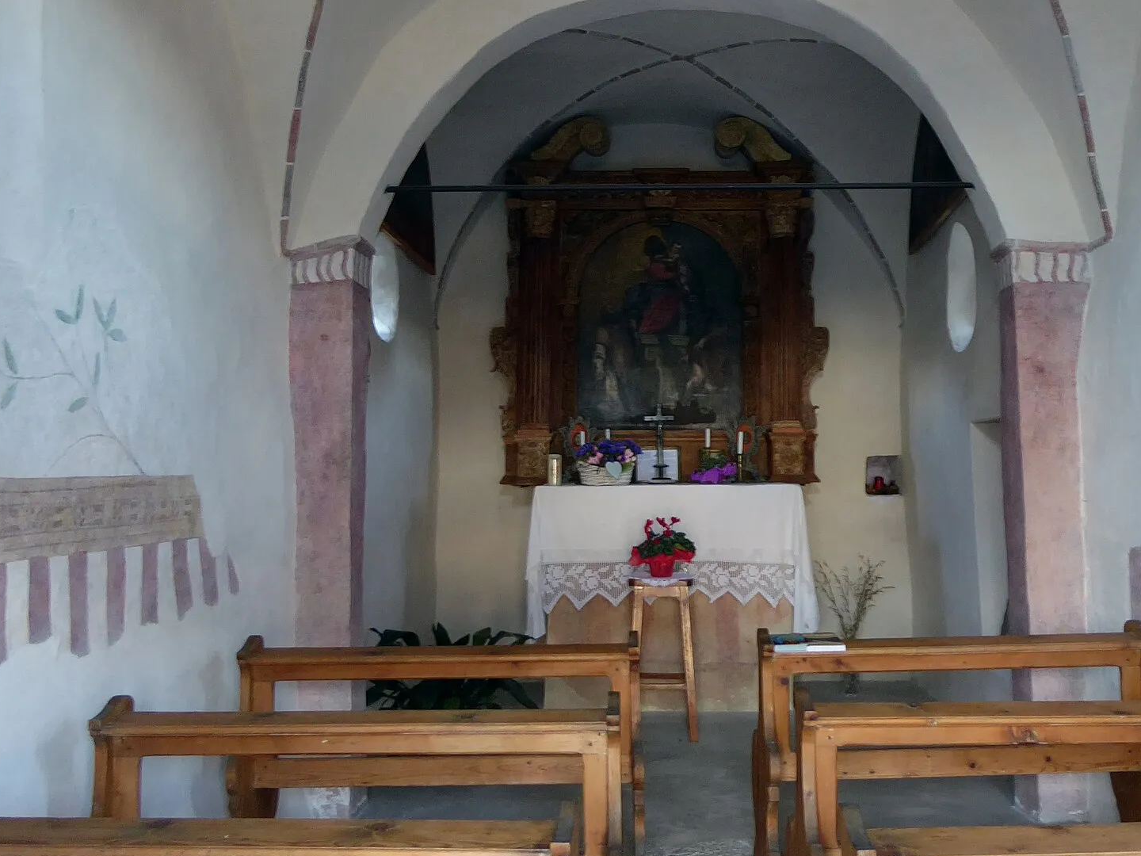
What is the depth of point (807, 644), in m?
3.89
